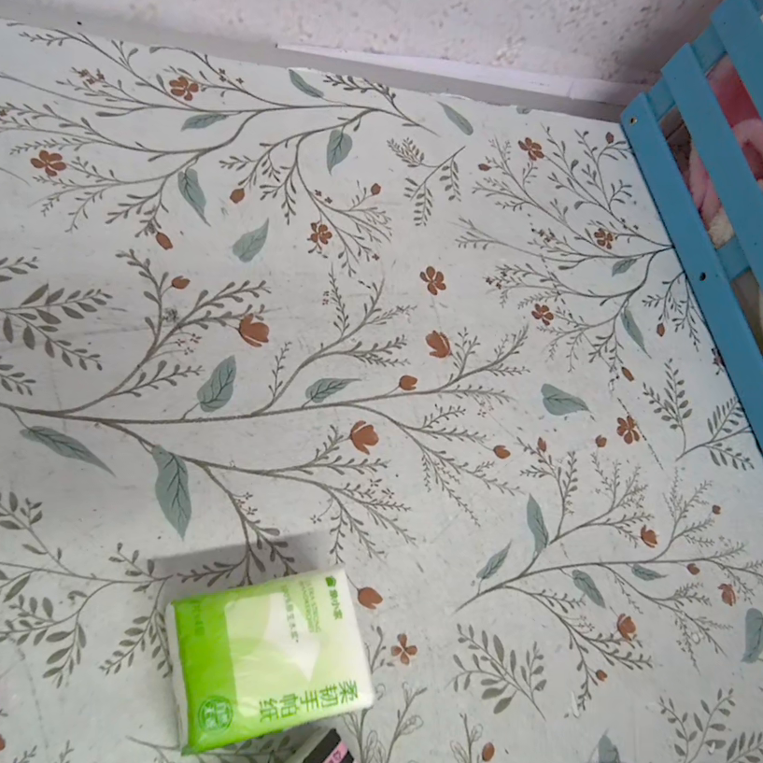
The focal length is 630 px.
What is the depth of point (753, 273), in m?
0.398
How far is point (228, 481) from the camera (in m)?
0.292
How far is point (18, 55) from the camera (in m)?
0.337
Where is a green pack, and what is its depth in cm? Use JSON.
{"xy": [265, 647], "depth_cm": 24.5}
